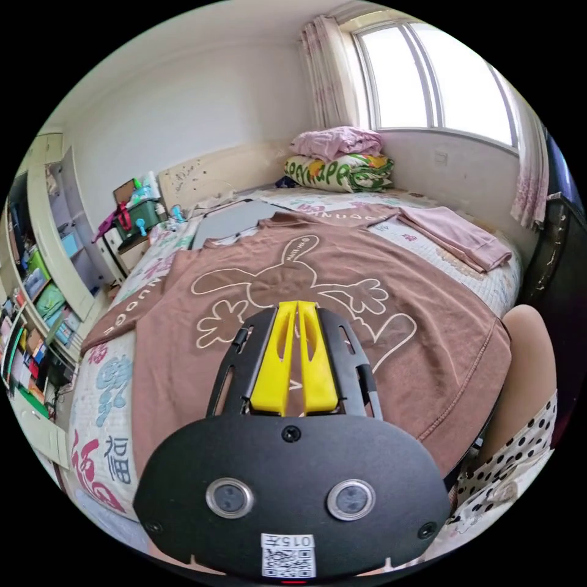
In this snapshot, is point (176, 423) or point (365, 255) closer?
point (176, 423)

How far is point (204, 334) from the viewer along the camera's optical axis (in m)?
0.32

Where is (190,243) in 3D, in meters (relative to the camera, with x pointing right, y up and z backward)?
(-0.633, 0.344, -0.899)

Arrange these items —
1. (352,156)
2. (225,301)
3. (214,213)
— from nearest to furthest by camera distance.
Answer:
(225,301) → (352,156) → (214,213)

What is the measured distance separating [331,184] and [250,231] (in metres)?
1.14

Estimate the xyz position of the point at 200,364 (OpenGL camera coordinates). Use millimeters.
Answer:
(-170, -118, -272)

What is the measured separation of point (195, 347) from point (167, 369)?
0.08m

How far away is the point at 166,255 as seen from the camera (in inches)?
33.40

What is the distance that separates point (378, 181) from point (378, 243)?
4.644 feet

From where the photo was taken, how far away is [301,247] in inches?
20.29

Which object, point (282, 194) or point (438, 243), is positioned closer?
point (438, 243)

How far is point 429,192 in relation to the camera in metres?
1.13

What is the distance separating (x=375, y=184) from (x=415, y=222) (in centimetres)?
108.8

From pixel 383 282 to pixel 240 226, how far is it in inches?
29.65

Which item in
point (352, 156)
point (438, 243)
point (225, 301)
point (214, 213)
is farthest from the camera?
point (214, 213)

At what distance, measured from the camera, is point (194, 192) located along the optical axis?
1.89 meters

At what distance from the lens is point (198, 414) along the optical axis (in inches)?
8.04

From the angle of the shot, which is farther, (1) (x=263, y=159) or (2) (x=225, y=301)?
(1) (x=263, y=159)

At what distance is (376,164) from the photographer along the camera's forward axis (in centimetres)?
124.5

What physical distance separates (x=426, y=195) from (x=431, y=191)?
8.0 centimetres

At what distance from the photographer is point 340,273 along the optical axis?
398mm

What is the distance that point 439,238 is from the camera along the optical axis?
500 millimetres

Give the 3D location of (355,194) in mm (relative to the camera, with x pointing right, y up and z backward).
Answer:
(530, 909, -1273)
